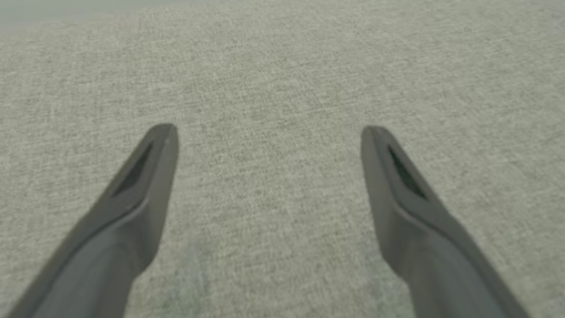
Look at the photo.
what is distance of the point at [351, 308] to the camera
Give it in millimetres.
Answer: 112
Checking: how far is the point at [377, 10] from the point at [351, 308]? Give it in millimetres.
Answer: 181
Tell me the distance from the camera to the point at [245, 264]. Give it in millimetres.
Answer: 120
